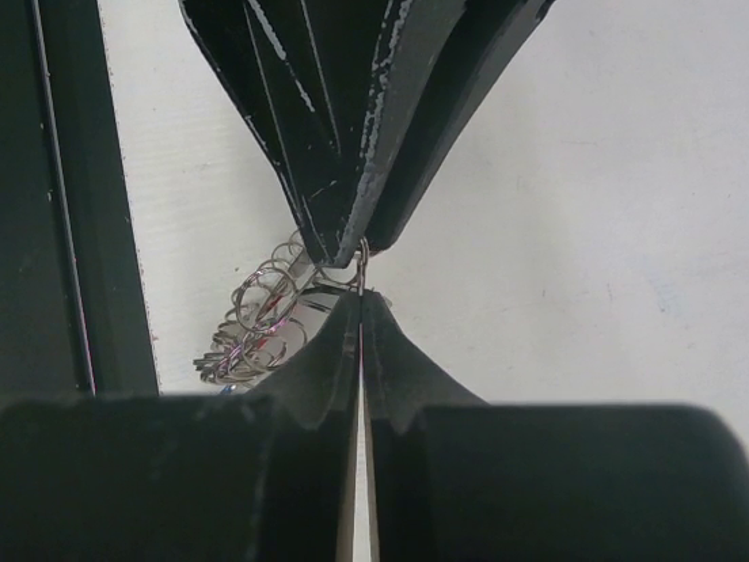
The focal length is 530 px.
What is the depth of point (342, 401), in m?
0.078
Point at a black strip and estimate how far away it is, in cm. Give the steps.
Pixel: (117, 331)
Endpoints: (60, 155), (118, 146)
Size in the image = √((118 − 60)² + (155 − 146)²) = 59 px
Actual size ≈ 3.1 cm
Depth = focal length × actual size ÷ size in the image = 530 × 3.1 ÷ 59 = 27.8 cm
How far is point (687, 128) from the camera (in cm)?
34.7
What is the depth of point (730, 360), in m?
0.327
